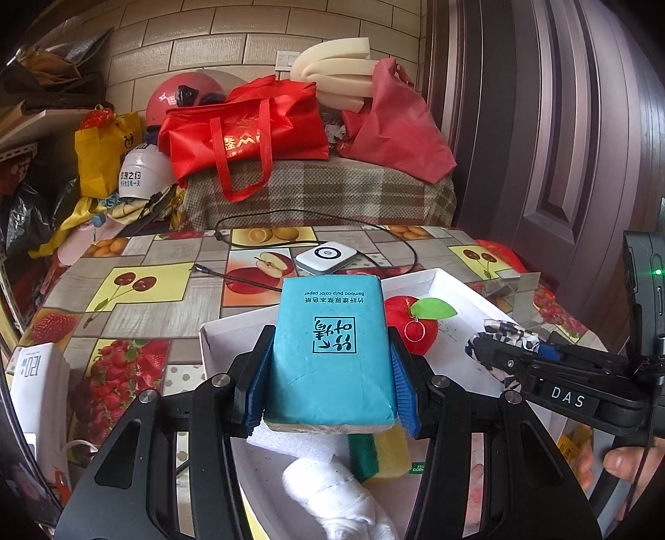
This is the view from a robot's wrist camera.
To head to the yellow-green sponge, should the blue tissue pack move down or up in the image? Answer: down
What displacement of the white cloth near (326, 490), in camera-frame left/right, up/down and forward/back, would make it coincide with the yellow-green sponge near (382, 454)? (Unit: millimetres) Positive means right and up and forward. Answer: +31, +13, +16
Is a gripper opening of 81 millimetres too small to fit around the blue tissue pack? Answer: no
